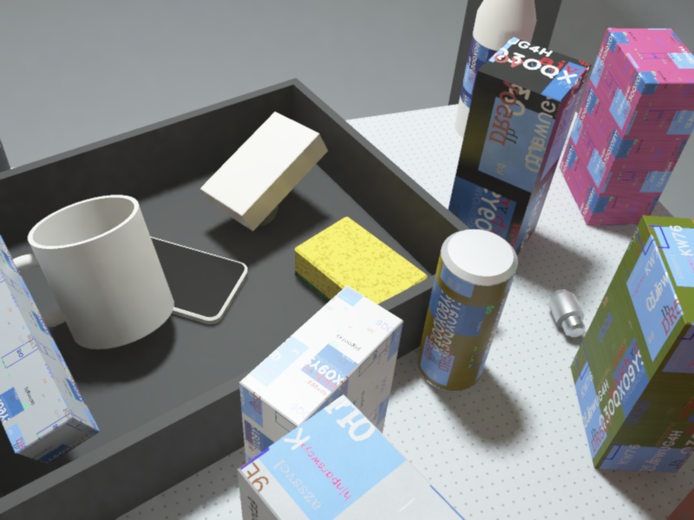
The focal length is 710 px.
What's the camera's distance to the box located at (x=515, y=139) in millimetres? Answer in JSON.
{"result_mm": 576}
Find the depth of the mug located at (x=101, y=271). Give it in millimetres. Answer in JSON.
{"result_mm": 506}
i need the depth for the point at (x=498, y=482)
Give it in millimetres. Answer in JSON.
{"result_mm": 517}
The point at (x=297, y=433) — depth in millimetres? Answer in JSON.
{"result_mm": 298}
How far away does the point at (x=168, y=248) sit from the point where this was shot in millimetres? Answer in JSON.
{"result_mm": 645}
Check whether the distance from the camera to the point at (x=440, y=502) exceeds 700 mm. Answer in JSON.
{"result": false}
